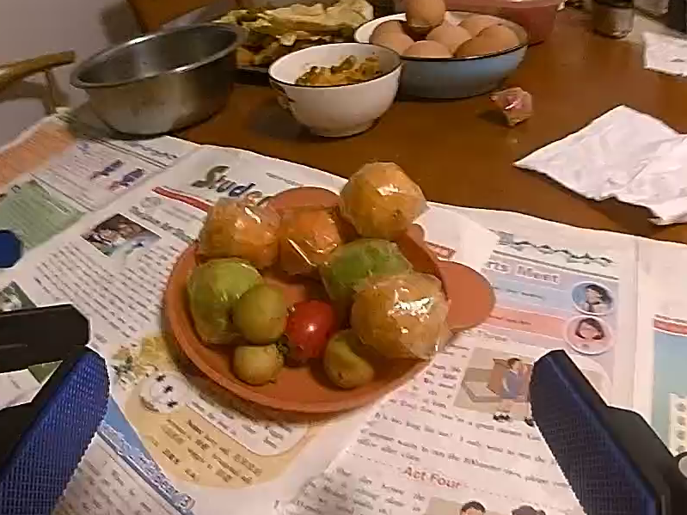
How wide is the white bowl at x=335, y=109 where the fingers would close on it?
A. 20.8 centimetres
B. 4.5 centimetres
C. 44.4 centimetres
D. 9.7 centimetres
D
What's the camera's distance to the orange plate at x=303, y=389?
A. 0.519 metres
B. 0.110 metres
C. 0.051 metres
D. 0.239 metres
D
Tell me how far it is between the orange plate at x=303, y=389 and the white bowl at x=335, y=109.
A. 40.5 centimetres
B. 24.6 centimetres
B
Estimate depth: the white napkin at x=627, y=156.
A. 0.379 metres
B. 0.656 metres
A
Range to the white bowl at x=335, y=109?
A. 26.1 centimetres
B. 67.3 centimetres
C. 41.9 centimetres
C
